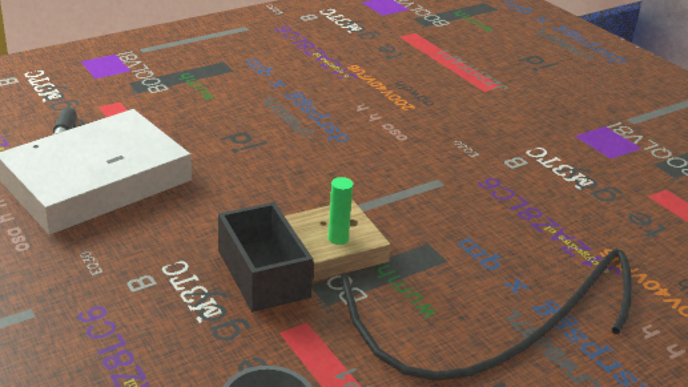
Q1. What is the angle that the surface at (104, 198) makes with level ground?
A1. 90 deg

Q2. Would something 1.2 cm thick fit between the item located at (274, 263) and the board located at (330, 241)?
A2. No

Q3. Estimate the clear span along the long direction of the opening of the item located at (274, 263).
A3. 6.8 cm

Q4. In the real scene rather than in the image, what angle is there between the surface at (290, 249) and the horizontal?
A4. 90 deg

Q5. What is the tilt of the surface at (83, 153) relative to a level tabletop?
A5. 0 deg

